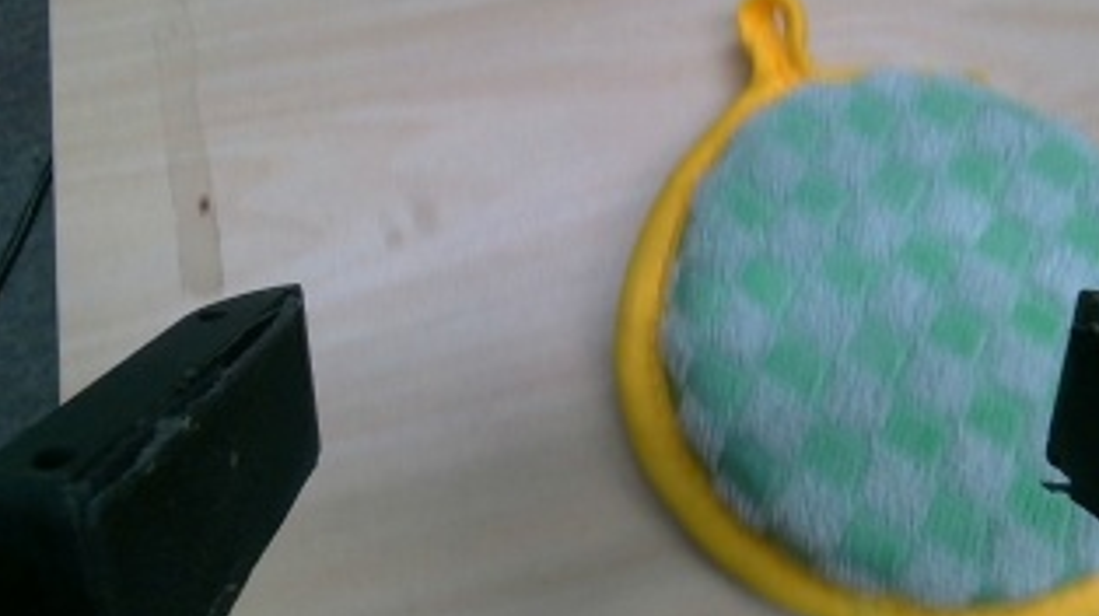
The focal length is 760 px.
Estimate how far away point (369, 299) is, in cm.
17.7
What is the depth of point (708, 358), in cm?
14.5
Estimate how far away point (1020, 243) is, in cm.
15.2
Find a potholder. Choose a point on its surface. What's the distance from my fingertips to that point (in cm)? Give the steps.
Where the fingertips would meet: at (677, 323), depth ≈ 11.4 cm
Potholder: at (887, 225), depth ≈ 15.3 cm
Ahead = object depth − fingertip depth = 15.3 − 11.4 = 3.9 cm
Right of the fingertips ≈ 4.6 cm
Down from the fingertips ≈ -1.7 cm
Total distance = √(ahead² + right² + down²) = √(3.9² + 4.6² + (-1.7)²) = 6.3 cm
